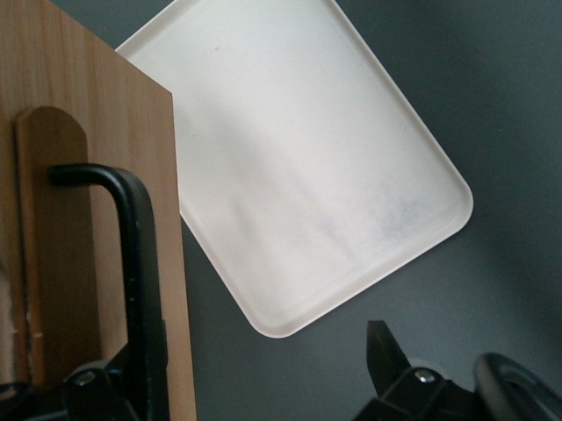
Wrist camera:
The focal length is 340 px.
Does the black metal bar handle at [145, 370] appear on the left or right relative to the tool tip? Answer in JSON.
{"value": "left"}
